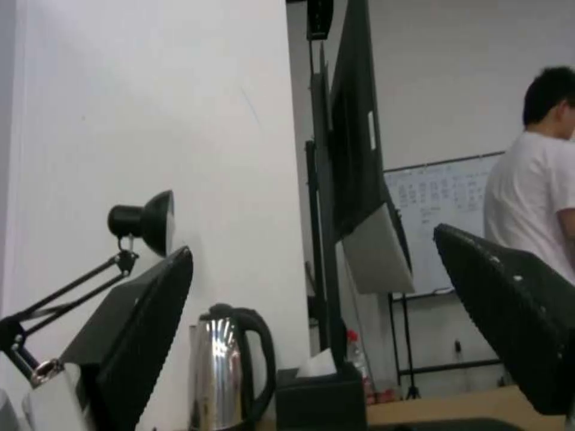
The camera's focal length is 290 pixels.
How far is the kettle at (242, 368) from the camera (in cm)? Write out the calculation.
True size ≈ 19.2 cm
Opposite edges: (193, 366), (275, 370)
Apparent size = √((275 - 193)² + (370 - 366)²) = 82 px
Depth = focal length × true size / apparent size = 290 × 19.2 / 82 = 67.9 cm
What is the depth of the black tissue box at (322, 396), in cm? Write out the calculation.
True size ≈ 20.5 cm
Opposite edges: (275, 396), (364, 396)
Apparent size = 364 - 275 = 89 px
Depth = focal length × true size / apparent size = 290 × 20.5 / 89 = 66.8 cm
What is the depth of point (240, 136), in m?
0.860
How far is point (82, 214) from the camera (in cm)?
83.6
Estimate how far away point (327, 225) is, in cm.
95.4
